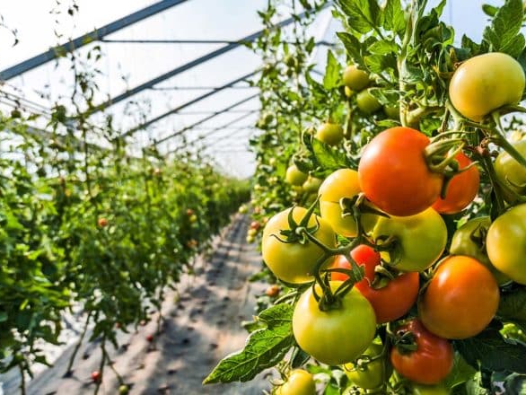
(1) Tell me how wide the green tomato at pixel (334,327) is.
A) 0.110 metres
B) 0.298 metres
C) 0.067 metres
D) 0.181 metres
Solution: C
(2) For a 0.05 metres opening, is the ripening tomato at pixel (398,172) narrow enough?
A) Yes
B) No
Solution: B
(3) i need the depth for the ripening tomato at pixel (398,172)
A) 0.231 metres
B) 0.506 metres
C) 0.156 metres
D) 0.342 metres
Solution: D
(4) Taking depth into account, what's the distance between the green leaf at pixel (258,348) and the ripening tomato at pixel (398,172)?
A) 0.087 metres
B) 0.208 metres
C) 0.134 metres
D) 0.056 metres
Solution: B
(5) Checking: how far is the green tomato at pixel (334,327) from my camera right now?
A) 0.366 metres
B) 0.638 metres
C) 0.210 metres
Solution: A
